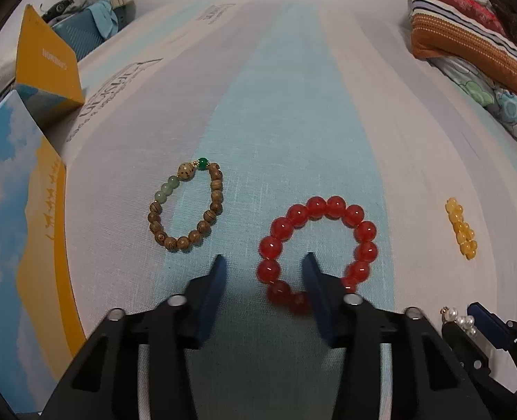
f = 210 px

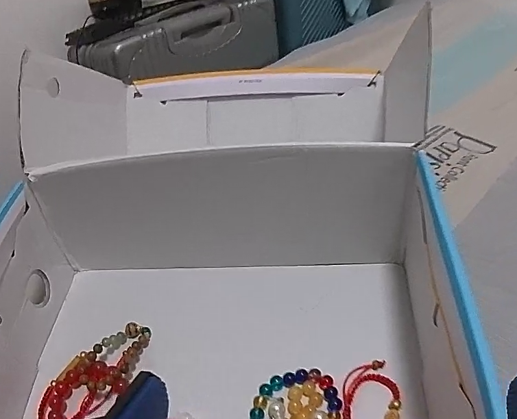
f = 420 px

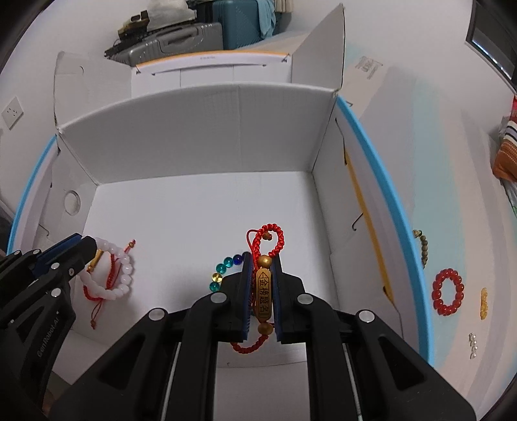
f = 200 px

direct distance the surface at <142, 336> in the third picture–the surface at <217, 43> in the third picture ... 92.7 cm
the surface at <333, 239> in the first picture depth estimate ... 12.5 cm
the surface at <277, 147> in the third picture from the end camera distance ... 16.4 cm
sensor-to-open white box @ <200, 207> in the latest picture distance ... 22.1 cm
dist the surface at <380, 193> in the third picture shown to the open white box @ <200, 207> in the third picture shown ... 18.3 cm
